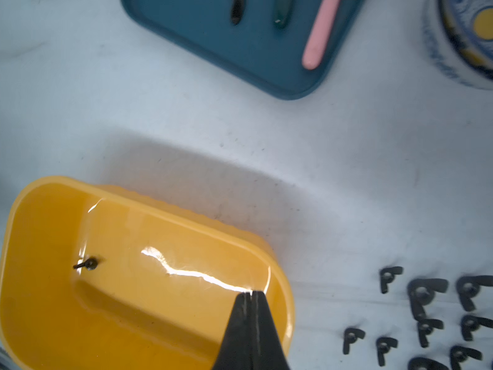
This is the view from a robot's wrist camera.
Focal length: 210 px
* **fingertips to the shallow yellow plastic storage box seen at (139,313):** 198mm
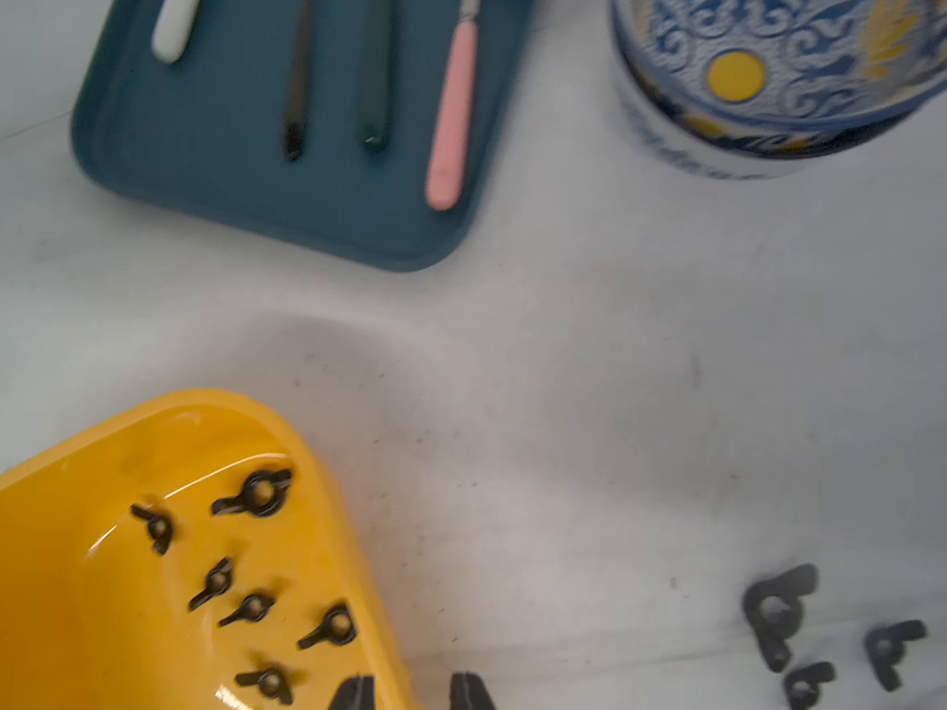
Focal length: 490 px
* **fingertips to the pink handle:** 237mm
